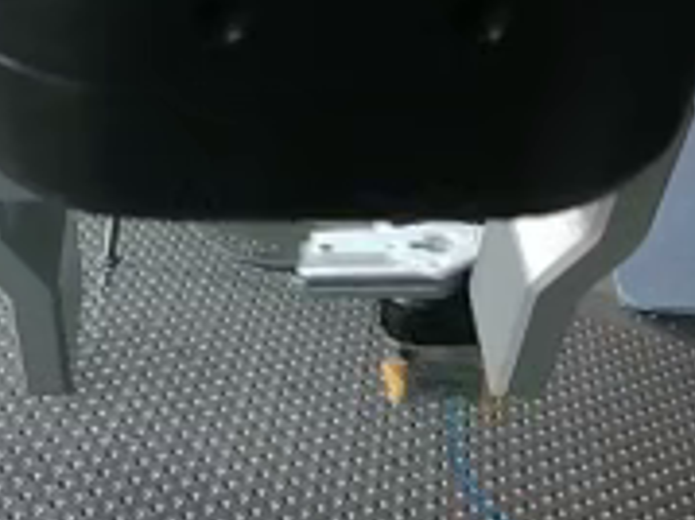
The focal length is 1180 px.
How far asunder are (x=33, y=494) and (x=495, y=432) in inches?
13.83

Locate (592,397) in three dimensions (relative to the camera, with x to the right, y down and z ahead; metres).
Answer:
(0.191, 0.110, 0.962)

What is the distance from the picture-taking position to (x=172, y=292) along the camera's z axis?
95.7 cm

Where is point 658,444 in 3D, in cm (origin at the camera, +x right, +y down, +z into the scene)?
(23.2, 14.0, 92.3)

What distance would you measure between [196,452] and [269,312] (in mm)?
203

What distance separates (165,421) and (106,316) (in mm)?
134

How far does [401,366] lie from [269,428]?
143 mm

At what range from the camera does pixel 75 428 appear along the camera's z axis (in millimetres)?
773

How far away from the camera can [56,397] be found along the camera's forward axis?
796mm

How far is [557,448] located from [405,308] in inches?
9.94

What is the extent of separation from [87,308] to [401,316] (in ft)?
1.02

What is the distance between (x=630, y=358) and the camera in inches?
40.59

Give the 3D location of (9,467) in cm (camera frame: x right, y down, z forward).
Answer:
(-21.3, 13.2, 72.4)

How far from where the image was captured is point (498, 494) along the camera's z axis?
0.82m

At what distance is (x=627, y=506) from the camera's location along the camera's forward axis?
84.4cm

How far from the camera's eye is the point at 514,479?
0.84 m

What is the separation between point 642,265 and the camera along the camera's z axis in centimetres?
114.9

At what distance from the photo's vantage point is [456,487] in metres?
0.82
